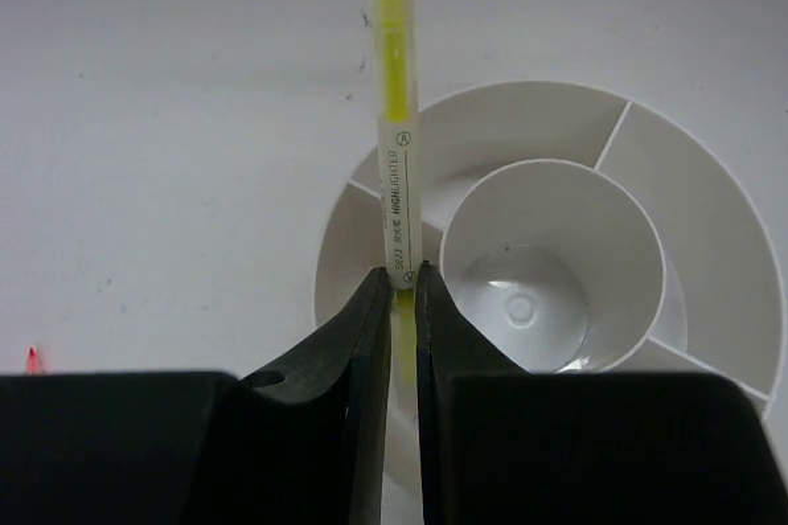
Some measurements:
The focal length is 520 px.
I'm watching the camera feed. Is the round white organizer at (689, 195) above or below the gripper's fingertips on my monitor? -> The round white organizer at (689, 195) appears above the gripper's fingertips in the photo.
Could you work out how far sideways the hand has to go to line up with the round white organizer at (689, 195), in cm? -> Probably 9.1 centimeters to the right.
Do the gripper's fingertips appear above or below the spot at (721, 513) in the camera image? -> In the camera image, the gripper's fingertips are above the spot at (721, 513).
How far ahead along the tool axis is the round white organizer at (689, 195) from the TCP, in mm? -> It's 30 millimeters.
